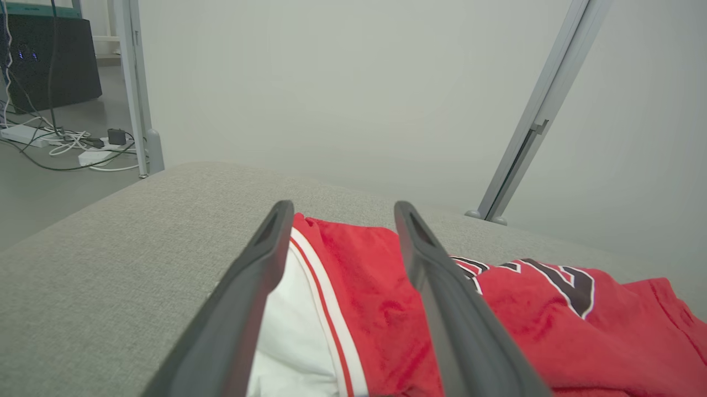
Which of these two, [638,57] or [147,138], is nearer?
[638,57]

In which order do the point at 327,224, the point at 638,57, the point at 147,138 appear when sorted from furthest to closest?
1. the point at 147,138
2. the point at 638,57
3. the point at 327,224

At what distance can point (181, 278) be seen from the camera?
8.83 inches

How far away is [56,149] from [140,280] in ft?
4.425

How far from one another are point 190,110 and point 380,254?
0.778 meters

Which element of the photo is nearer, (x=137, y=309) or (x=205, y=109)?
(x=137, y=309)

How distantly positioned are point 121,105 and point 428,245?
2091 mm

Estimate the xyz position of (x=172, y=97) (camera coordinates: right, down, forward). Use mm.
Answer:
(-515, -265, 765)

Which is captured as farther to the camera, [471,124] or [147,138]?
[147,138]

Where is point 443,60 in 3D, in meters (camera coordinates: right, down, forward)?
(0.201, -0.284, 0.590)

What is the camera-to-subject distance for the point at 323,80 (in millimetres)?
658

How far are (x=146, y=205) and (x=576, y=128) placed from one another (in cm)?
81.0

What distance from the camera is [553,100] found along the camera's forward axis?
0.578m

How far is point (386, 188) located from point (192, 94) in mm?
601

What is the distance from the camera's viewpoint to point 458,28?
559 mm

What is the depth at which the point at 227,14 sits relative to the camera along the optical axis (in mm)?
632

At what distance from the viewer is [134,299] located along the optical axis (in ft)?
0.661

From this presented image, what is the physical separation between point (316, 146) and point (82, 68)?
1488 mm

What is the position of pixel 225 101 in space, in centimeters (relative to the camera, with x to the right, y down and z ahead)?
(-34.6, -24.2, 73.5)

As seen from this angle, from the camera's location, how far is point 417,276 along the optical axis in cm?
8.0

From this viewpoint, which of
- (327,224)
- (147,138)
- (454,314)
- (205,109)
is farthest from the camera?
(147,138)

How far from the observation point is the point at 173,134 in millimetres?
820

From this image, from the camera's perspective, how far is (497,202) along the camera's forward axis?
712mm
